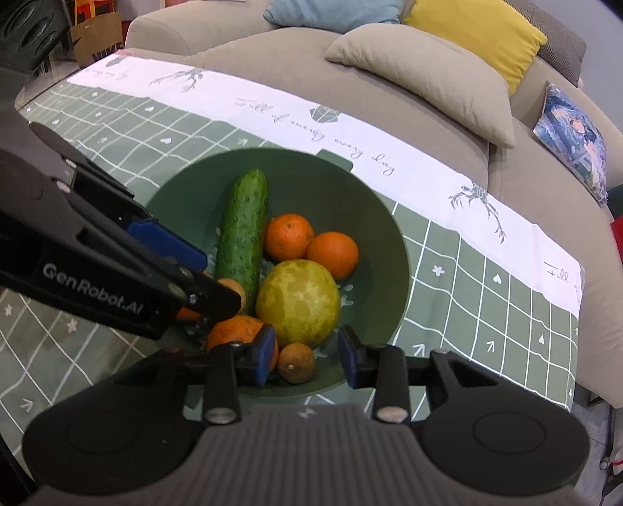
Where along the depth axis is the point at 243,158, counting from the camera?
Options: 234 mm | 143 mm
234 mm
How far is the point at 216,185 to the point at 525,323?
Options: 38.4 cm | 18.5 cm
38.4 cm
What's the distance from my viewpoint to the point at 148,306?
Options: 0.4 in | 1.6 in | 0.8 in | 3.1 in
3.1 in
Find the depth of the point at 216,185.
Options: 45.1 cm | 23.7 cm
23.7 cm
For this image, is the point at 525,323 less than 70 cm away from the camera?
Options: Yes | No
Yes
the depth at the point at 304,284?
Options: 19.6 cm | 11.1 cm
19.6 cm
